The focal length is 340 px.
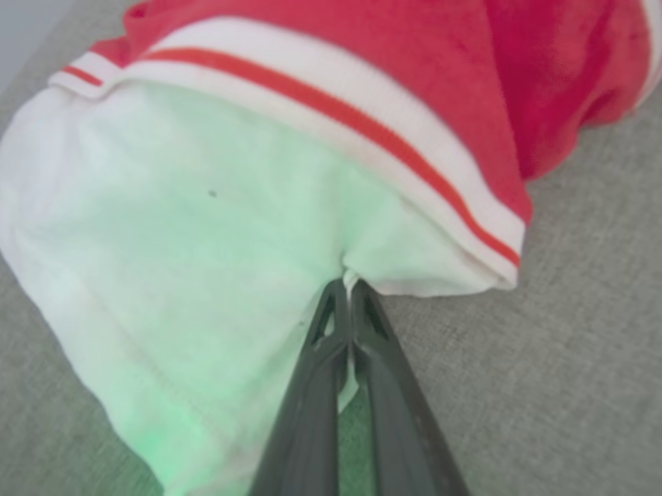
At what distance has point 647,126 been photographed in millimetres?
97

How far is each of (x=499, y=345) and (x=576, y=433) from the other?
1.17 inches

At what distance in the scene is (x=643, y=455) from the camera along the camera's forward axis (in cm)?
8.2

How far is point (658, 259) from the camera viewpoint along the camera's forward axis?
9.0 cm

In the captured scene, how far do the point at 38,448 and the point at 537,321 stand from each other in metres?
0.159

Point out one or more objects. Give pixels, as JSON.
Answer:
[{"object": "white sleeve", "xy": [187, 207]}]

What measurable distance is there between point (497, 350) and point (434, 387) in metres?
0.020

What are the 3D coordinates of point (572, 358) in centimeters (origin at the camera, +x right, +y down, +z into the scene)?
(6.6, 3.1, 8.9)

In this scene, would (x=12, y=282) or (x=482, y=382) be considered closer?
(x=482, y=382)

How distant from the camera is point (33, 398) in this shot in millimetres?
114

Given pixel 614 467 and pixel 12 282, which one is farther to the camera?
pixel 12 282

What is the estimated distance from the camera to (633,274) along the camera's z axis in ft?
0.297

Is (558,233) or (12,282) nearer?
(558,233)

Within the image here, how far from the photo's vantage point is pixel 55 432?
0.362 feet

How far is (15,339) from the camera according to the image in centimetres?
12.0

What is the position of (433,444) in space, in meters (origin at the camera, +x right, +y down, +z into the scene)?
(0.017, 0.032, 0.055)

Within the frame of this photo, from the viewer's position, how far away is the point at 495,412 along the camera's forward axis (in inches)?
3.52

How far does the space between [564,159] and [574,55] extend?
29 mm
